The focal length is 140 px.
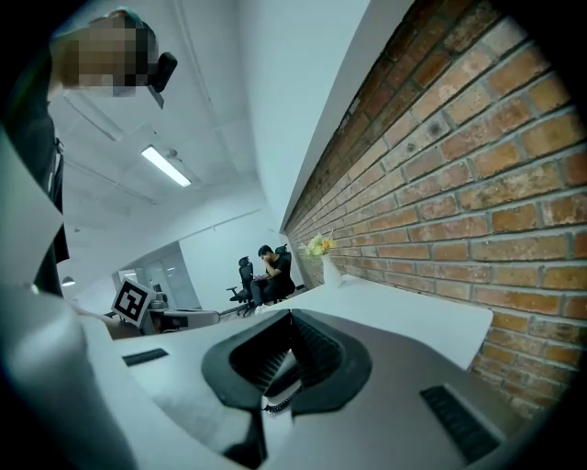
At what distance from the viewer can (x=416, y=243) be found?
1.132ft

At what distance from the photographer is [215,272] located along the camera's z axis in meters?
2.774

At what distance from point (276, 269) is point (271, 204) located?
1071 mm

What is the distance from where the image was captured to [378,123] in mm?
315

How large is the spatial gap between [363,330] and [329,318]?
1.02 inches

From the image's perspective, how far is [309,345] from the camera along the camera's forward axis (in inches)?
3.18

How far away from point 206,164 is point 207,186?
0.739 metres

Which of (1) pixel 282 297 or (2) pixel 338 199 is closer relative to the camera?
(2) pixel 338 199

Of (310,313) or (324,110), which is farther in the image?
(324,110)

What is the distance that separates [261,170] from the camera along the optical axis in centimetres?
200.7

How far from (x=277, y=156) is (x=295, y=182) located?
354 millimetres

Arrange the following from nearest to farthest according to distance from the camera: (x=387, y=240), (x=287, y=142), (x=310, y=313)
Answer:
(x=310, y=313)
(x=387, y=240)
(x=287, y=142)

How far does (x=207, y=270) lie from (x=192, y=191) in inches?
76.24

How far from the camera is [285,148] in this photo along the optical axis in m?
0.753

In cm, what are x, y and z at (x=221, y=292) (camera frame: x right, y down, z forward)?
(-159.9, 122.6, 275.1)

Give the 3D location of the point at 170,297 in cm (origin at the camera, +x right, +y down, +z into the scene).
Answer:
(-321.3, 158.3, 271.7)

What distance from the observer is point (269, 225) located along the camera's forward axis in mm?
2961

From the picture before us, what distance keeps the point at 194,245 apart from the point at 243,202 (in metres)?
1.495

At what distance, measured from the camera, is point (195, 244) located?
2.764 metres

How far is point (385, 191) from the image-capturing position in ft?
1.331

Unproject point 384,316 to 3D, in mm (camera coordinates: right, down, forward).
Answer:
(289, 251, 358)

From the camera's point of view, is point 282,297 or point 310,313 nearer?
point 310,313

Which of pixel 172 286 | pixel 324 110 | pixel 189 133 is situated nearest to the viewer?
pixel 324 110
